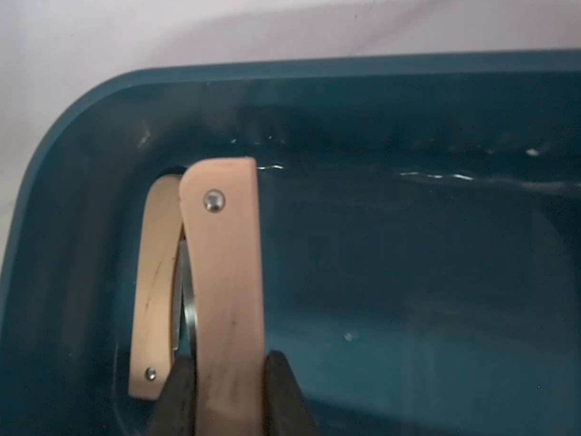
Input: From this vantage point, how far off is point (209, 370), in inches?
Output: 3.4
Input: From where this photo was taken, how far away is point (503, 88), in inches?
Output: 4.1
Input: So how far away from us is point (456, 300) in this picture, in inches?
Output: 5.8
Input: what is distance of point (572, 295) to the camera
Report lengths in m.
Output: 0.145
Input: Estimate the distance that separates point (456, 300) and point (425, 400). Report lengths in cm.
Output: 3.9
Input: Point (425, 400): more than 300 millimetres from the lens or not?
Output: Nope
